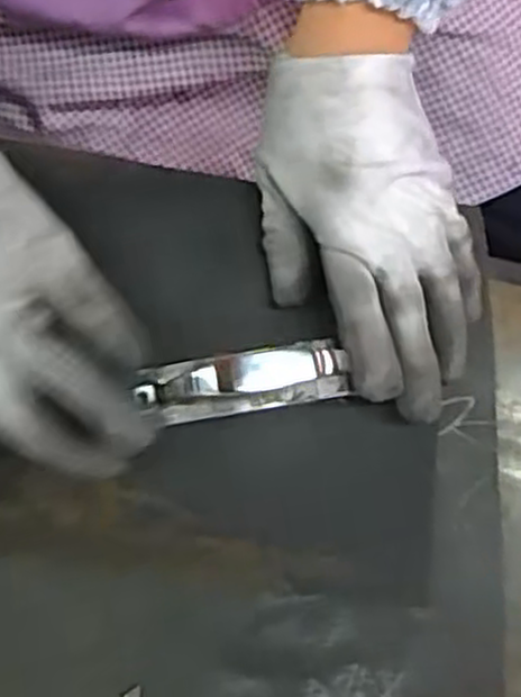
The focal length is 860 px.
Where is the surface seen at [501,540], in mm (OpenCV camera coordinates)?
(104, 81, 404)

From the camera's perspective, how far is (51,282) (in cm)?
34.9

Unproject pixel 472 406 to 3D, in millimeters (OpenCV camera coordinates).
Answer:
(95, 23, 409)

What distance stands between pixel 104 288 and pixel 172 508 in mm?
105

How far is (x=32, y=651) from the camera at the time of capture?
1.276ft

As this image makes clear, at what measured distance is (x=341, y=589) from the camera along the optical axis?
0.398 m

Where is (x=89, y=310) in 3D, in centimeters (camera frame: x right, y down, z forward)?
(-7.2, -1.7, 35.3)

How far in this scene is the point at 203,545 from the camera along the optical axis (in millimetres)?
395

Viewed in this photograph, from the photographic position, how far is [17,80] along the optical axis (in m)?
0.489

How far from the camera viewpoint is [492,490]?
1.336 ft

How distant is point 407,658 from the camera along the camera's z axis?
1.302ft

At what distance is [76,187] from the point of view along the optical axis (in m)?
0.406

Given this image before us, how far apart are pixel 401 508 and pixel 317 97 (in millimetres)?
185

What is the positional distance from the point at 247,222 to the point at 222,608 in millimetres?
175

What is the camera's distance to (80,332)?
0.351m
